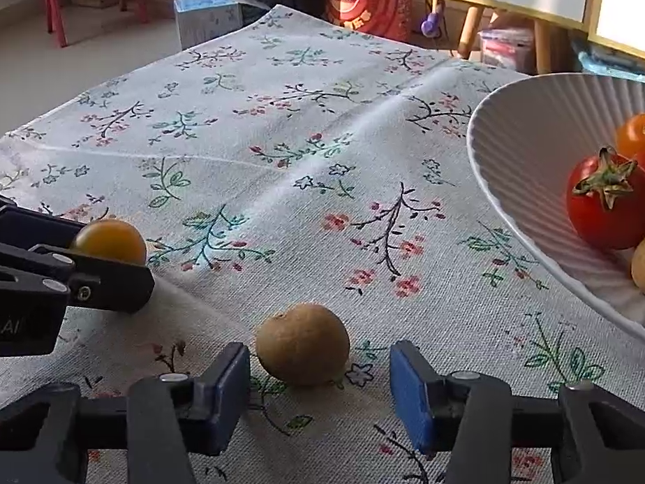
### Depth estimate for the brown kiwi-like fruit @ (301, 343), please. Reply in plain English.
The camera depth at the brown kiwi-like fruit @ (301, 343) is 14.8 centimeters.

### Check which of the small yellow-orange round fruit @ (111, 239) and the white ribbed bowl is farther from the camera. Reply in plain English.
Seen from the camera, of the small yellow-orange round fruit @ (111, 239) and the white ribbed bowl the further one is the white ribbed bowl.

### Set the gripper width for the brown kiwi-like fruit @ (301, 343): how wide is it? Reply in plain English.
The real width of the brown kiwi-like fruit @ (301, 343) is roughly 2.7 centimeters.

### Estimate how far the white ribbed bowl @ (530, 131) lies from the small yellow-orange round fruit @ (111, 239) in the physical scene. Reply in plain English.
In the real scene, the small yellow-orange round fruit @ (111, 239) and the white ribbed bowl @ (530, 131) are separated by 17.9 centimeters, point to point.

